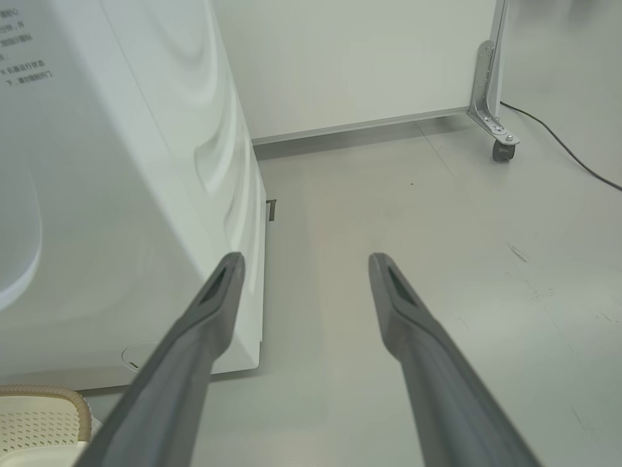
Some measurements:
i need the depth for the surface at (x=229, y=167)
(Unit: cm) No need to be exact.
The z-distance from the camera to the surface at (x=229, y=167) is 48 cm.

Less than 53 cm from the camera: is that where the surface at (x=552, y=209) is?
no

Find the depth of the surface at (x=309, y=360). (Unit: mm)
The distance between the lens and the surface at (x=309, y=360) is 477 mm.

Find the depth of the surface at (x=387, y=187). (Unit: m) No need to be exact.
The surface at (x=387, y=187) appears at a camera distance of 0.79 m.

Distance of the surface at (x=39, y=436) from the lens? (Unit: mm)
Relative to the camera, the surface at (x=39, y=436) sits at a depth of 391 mm.

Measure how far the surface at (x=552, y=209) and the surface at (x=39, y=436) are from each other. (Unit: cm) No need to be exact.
The direct distance between the surface at (x=552, y=209) and the surface at (x=39, y=436) works out to 97 cm.

